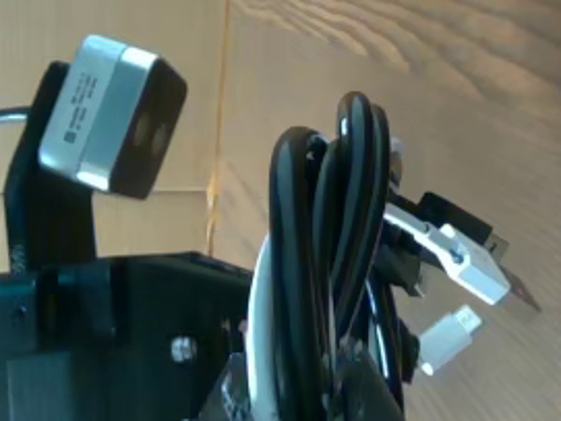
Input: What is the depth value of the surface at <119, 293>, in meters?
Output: Roughly 0.170 m.
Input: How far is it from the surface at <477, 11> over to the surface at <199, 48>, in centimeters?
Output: Around 59.1 cm.
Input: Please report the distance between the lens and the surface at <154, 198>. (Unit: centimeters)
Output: Roughly 92.5 cm from the viewpoint.
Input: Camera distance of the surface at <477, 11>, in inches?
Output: The surface at <477, 11> sits about 12.4 in away.
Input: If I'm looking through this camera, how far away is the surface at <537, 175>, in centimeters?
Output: It's roughly 27.7 cm from the lens.
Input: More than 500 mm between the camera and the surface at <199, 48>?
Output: yes
